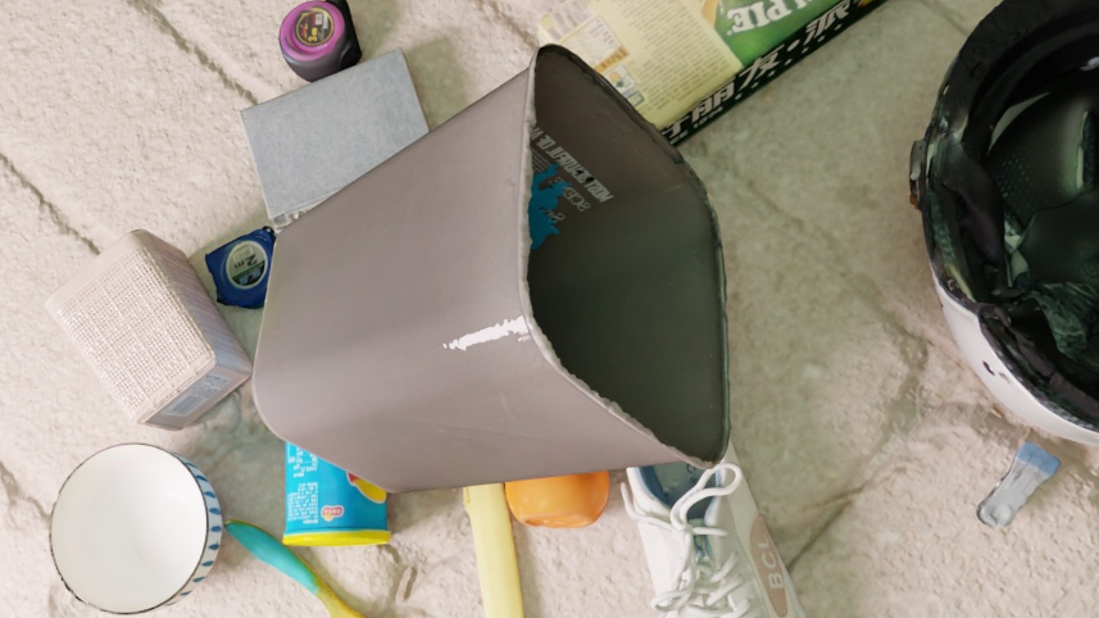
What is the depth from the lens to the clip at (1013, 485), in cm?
71.4
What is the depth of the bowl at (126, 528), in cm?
81.6
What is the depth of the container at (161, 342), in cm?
83.0
